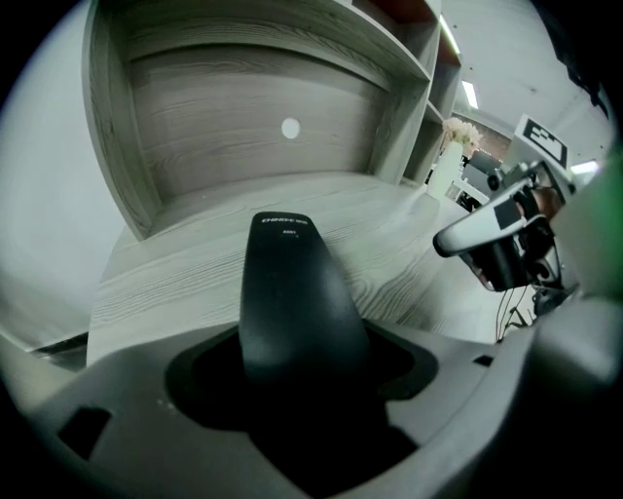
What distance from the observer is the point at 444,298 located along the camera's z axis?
13.7 centimetres

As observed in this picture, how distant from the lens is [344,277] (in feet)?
0.48

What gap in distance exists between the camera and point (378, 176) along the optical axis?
439 mm

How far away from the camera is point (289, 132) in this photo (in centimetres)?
27.8

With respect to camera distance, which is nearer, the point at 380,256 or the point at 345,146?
the point at 380,256

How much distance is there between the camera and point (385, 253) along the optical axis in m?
0.18

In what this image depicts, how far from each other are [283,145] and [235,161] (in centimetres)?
11.6

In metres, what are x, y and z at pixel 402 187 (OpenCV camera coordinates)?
(0.295, -0.202, 0.407)

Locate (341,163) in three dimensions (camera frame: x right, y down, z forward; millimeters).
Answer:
(93, -267, 405)

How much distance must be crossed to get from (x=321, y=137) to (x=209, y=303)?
415mm

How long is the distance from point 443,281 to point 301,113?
41.3 cm

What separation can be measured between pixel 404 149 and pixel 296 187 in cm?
34.5

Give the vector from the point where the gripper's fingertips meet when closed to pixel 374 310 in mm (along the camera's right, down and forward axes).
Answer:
(50, 2, 13)

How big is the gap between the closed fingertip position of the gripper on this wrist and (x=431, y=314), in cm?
12.1

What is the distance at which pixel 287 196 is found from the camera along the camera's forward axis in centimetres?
25.7

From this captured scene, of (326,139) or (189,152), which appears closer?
(189,152)

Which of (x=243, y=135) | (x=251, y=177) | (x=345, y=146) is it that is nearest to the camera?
(x=243, y=135)

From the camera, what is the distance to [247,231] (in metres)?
0.18

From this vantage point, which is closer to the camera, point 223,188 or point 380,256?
point 380,256

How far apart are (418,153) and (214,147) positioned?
2.329 feet

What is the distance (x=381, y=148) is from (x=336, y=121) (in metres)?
0.18

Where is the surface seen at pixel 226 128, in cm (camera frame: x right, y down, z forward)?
(-16.0, -23.1, 20.7)

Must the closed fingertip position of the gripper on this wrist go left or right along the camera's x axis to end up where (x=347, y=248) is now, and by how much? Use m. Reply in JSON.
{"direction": "right", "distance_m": 0.036}

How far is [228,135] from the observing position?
8.61 inches

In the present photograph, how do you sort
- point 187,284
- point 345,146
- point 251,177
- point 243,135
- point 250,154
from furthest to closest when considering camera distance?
point 345,146, point 251,177, point 250,154, point 243,135, point 187,284

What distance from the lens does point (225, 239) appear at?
164mm
